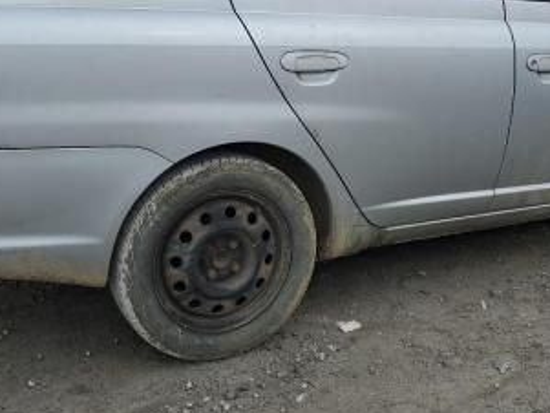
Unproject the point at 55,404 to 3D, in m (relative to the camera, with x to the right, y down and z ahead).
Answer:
(-0.67, 0.61, 3.04)

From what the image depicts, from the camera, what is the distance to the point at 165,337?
3.13 m

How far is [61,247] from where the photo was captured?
114 inches

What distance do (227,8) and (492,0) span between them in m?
1.06

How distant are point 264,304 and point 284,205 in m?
0.36

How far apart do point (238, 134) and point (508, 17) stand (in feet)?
3.85

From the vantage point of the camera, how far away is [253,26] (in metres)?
2.96

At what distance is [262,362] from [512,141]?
123 centimetres

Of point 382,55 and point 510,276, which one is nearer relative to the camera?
point 382,55

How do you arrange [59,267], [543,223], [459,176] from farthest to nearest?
1. [543,223]
2. [459,176]
3. [59,267]

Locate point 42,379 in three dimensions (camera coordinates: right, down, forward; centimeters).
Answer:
(-75, 55, 319)

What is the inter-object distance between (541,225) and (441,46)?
151cm

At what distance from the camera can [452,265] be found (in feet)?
13.2

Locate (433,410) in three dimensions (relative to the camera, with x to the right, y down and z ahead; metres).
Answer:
(0.49, 0.63, 2.97)

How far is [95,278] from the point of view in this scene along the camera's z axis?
2.98 meters

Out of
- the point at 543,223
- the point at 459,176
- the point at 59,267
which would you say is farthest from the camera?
the point at 543,223

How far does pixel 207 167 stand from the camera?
2995mm

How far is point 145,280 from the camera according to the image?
303 centimetres

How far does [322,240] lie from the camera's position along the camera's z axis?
11.0 ft

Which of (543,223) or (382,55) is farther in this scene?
(543,223)

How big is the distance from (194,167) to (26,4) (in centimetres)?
70

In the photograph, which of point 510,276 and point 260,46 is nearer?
point 260,46

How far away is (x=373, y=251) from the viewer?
4191 millimetres
